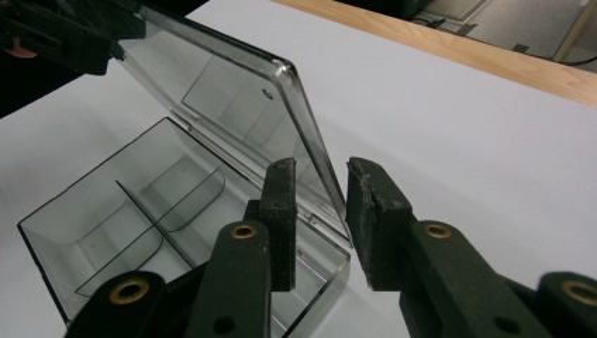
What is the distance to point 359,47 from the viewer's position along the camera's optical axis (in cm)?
34.0

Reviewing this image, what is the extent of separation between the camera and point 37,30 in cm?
15.9

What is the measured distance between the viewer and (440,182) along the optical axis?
0.22 meters

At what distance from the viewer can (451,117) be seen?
0.850ft

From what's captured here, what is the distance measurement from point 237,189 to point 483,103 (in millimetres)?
222

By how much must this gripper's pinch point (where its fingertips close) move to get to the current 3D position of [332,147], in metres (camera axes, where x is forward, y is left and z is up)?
(0.146, -0.021, 0.025)

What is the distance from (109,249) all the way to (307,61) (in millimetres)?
260

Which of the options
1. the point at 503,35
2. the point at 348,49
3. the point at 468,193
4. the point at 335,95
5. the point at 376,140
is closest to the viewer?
the point at 468,193

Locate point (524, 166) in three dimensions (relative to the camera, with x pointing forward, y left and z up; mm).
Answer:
(221, -165, 1)

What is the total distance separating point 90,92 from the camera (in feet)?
1.20

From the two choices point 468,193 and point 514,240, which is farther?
point 468,193

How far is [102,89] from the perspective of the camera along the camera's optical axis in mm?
366

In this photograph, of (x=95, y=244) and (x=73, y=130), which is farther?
(x=73, y=130)

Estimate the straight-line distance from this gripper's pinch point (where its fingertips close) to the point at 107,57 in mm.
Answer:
150

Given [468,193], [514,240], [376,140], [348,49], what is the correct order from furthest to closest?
1. [348,49]
2. [376,140]
3. [468,193]
4. [514,240]

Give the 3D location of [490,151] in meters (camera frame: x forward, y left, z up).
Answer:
(0.233, -0.148, 0.013)

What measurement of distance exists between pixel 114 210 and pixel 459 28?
163.1 centimetres

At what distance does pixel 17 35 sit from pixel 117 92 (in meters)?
0.21

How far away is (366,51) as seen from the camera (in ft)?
1.09

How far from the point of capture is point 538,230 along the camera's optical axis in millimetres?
192

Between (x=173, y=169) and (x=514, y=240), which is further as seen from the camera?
(x=173, y=169)

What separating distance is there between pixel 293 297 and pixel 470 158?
0.17 meters

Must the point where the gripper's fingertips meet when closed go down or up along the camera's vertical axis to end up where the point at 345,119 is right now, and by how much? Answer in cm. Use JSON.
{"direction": "up", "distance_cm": 5.1}

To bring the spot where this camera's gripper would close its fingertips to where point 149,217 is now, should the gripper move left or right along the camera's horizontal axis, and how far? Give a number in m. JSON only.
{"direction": "left", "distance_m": 0.115}

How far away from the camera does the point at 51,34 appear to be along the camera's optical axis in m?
0.16

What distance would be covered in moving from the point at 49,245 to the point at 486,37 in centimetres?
165.4

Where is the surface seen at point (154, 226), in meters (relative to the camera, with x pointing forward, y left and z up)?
(0.208, 0.098, -0.039)
